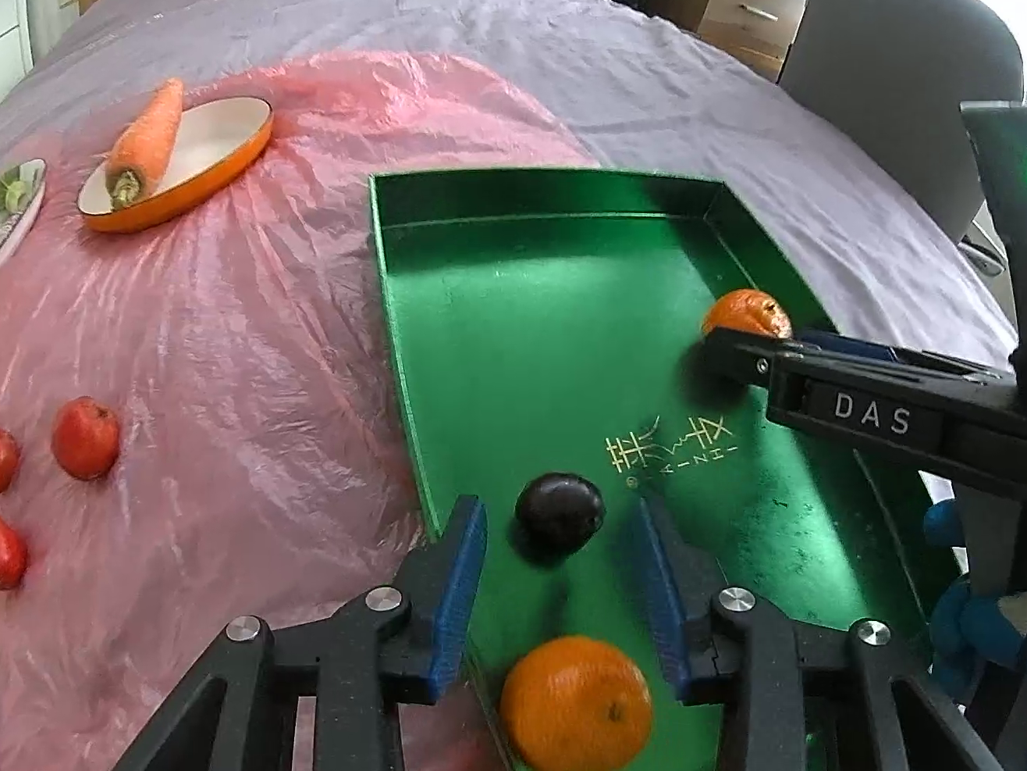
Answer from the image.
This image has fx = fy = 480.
the green tray camera range ... 24.3 centimeters.
the grey chair camera range ... 41.2 centimeters.
the dark plum camera range ... 14.2 centimeters.
the orange dish camera range ... 24.8 centimeters.
the dark plum real width ... 2.6 centimeters.
